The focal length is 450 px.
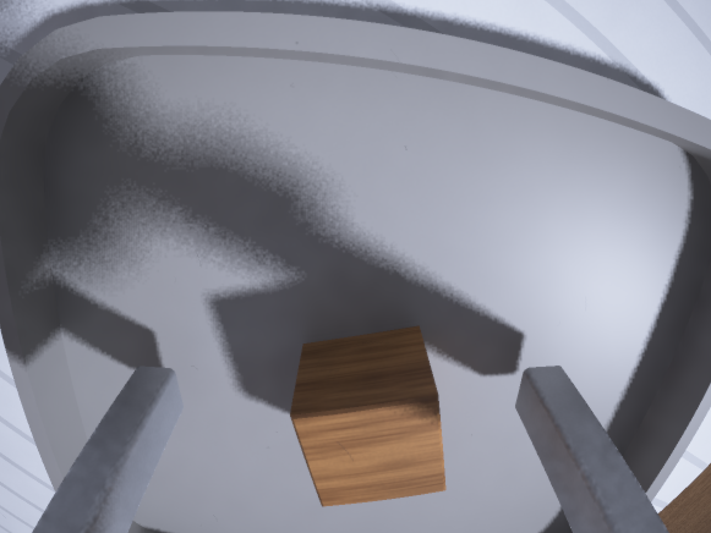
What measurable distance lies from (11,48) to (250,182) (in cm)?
8.9

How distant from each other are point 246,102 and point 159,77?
0.024 metres

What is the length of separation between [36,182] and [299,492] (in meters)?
0.134

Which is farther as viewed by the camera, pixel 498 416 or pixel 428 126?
pixel 498 416

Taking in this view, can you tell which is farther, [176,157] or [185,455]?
[185,455]

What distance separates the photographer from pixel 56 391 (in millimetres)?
120

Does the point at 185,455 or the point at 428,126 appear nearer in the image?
the point at 428,126

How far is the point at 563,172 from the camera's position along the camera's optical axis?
0.349 feet

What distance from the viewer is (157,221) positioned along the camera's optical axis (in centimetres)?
11.0

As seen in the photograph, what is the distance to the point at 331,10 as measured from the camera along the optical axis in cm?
9.5

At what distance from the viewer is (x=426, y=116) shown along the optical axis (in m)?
0.102

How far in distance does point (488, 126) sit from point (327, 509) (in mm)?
141

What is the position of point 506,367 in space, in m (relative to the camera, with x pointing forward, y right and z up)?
(0.127, 0.046, -0.030)

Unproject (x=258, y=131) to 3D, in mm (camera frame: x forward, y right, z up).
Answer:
(103, -23, 33)

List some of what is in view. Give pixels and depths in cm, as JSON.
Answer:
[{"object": "cube", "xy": [368, 417], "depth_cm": 9.3}, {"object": "tray", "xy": [354, 237], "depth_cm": 11.3}]

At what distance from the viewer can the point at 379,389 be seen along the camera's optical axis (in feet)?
0.319

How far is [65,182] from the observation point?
10.6 cm

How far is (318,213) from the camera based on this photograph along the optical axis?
110 millimetres
